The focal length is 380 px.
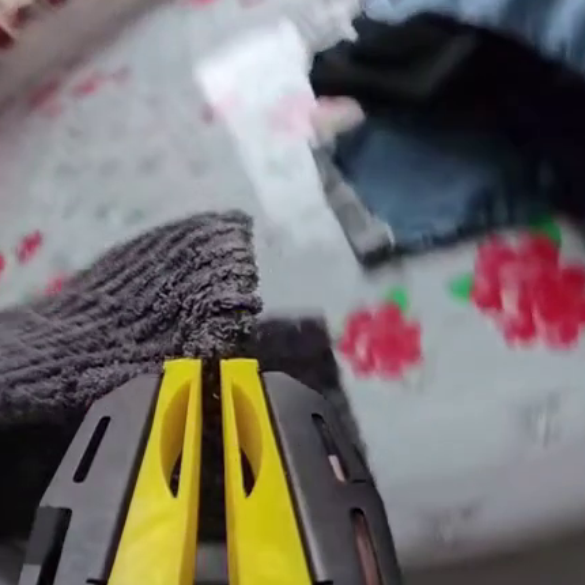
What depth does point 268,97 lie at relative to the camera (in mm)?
659

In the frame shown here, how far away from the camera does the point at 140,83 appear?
907 mm

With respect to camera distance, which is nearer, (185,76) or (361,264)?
(361,264)

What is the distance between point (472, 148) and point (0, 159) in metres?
1.425

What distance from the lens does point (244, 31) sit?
2.838ft

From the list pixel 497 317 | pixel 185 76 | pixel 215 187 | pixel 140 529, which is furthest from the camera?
pixel 185 76

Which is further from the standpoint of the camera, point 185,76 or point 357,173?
point 185,76

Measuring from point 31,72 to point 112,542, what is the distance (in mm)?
2194

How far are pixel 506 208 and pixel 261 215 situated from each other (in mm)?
295

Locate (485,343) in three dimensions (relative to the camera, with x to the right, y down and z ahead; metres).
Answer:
(0.184, 0.041, 0.349)

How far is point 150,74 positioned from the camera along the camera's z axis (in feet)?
3.018

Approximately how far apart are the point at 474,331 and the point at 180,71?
875 millimetres

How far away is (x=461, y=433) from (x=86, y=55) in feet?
5.971

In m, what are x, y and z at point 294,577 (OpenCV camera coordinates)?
(0.003, 0.049, 0.055)

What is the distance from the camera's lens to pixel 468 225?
1.332ft

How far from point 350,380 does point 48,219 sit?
0.712 meters

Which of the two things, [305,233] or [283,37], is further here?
[283,37]

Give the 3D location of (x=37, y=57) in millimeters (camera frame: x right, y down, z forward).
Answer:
(-1120, -1217, 1432)

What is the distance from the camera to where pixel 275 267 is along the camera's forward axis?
0.455 metres

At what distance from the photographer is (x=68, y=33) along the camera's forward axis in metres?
1.409

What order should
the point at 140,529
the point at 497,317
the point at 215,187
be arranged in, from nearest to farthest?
the point at 140,529, the point at 497,317, the point at 215,187

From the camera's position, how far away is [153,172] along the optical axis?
2.130 feet

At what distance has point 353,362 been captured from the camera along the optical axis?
1.217ft
